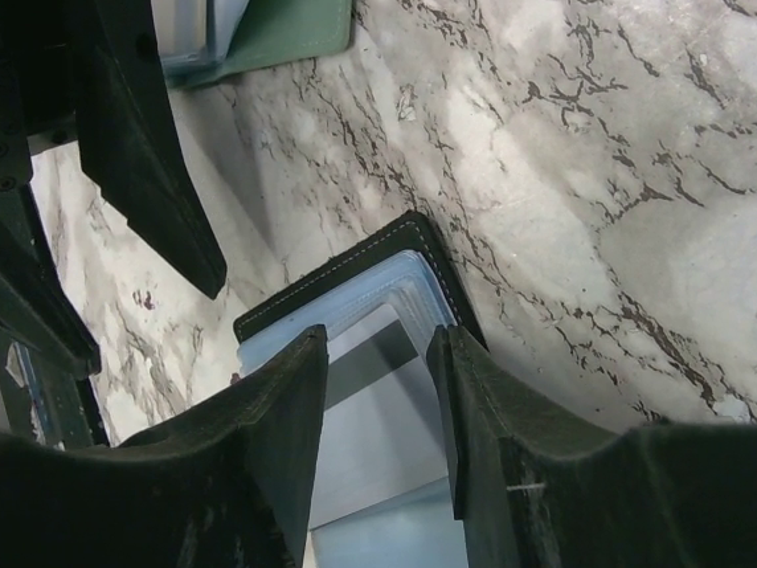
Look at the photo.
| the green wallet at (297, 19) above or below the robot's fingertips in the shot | above |
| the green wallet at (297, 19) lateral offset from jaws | left 32 millimeters |
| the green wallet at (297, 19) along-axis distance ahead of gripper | 104 millimeters |
